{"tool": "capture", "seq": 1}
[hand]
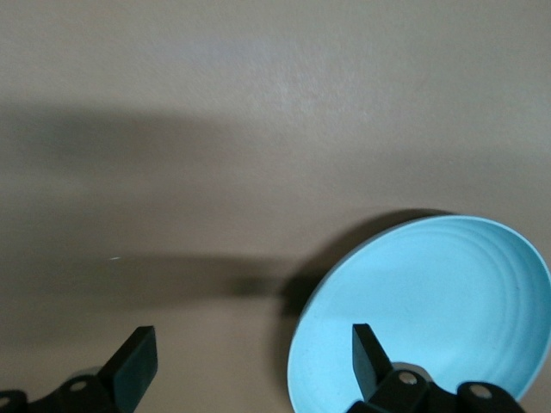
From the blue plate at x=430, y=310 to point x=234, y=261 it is 14.7 centimetres.
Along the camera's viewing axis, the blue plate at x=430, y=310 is 23.9 centimetres out.
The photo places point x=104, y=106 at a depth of 17.5 centimetres.
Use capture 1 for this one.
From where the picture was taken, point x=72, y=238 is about 19.1 centimetres away.
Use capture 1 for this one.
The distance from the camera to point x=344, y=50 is 18.6 centimetres.
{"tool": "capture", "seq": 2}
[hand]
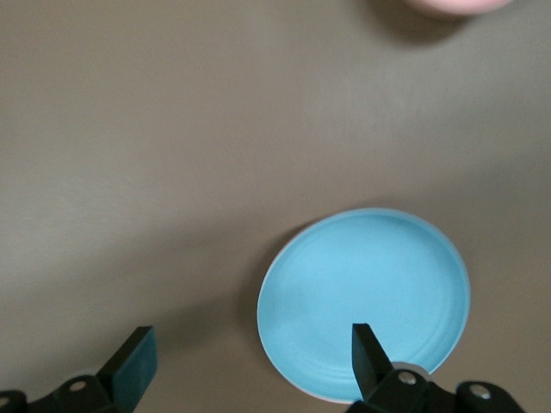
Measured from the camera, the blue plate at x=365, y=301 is 33.9 centimetres away.
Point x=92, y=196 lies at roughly 34.1 centimetres from the camera.
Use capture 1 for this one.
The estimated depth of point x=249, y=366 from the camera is 23.2 centimetres.
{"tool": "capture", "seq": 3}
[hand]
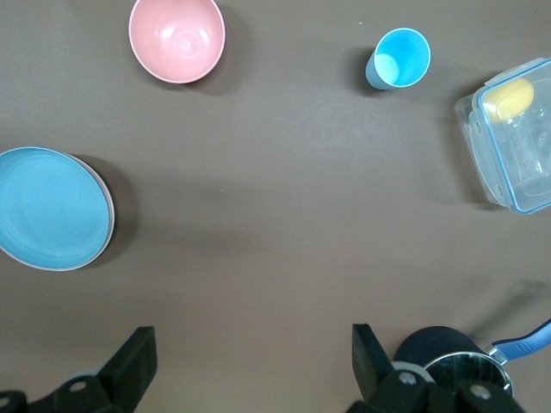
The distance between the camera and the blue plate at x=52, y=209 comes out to 54.0 centimetres.
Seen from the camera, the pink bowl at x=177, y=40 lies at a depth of 50.5 centimetres.
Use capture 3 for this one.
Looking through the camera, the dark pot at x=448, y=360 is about 51.0 centimetres away.
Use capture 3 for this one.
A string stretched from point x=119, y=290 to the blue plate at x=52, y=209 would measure 17.4 centimetres.
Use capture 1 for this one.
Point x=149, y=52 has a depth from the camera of 17.1 centimetres.
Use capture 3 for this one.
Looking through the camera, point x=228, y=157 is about 54.5 centimetres away.
